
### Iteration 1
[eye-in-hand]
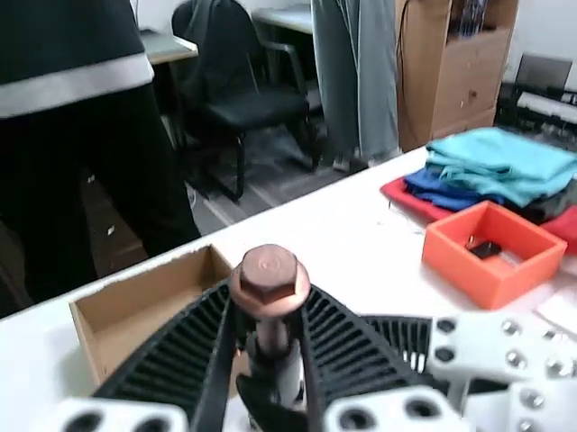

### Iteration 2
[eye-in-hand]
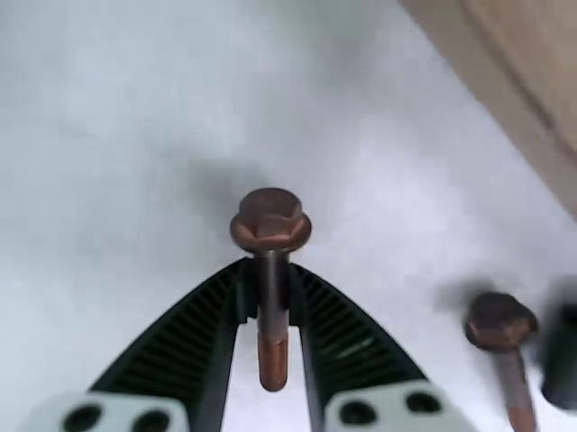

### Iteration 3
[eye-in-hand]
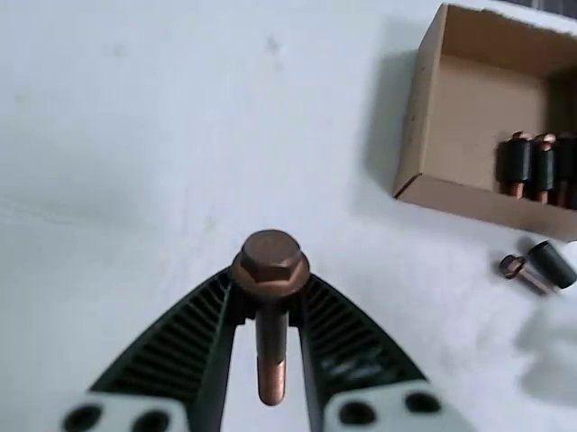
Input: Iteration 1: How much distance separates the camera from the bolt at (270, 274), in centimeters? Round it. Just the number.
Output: 11
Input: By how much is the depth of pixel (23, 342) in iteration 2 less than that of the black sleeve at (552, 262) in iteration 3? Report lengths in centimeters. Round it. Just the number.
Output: 14
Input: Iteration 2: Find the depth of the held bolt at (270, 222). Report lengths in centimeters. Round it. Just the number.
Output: 10
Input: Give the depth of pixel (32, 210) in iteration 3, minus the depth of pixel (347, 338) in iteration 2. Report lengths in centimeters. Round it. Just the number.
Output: 21
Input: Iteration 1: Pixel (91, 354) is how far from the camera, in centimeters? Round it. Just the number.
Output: 35
